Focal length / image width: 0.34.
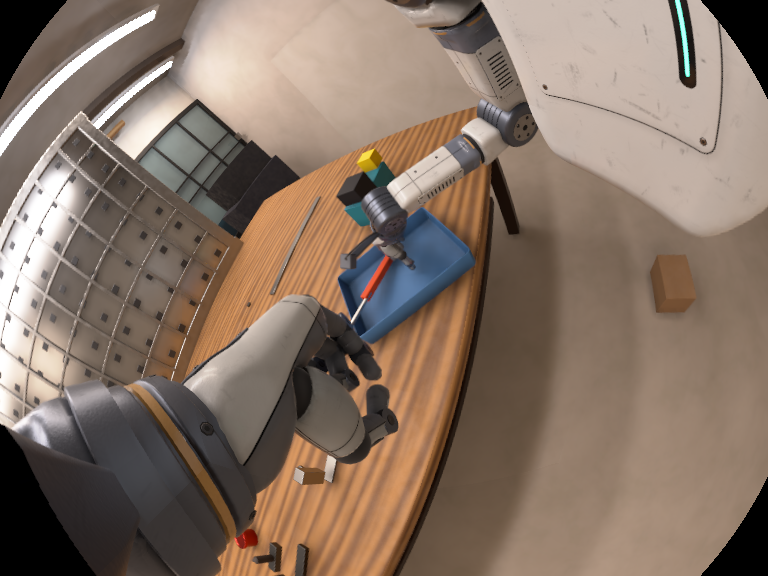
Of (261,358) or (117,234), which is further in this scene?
(117,234)

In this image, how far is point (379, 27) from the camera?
1395 millimetres

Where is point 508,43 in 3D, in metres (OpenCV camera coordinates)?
(0.093, -0.184, 0.114)

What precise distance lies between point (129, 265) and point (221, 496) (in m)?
1.837

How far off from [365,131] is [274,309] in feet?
9.959

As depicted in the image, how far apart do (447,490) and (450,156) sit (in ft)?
4.184

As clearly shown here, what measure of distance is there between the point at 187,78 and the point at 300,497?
4479 mm

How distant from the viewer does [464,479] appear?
89.8 cm

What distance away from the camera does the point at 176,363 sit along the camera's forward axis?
1.274 meters

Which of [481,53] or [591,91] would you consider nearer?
[591,91]

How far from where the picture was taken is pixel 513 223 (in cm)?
130.2

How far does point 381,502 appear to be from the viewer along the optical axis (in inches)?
14.60

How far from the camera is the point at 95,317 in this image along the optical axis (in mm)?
842

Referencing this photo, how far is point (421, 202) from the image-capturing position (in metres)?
0.385

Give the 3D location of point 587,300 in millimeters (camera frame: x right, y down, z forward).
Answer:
(972, 60, 964)

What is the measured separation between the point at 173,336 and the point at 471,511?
6.448 ft

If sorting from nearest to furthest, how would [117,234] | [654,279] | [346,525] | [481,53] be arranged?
[481,53] → [346,525] → [654,279] → [117,234]

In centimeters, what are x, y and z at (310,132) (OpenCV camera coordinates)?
(-92.6, -195.9, 275.3)

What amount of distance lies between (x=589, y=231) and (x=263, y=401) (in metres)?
1.595

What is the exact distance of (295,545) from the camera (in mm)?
382

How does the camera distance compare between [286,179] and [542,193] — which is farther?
[286,179]

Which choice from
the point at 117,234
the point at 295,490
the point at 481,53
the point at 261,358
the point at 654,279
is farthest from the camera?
the point at 117,234

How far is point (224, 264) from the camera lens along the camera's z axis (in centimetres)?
158.6
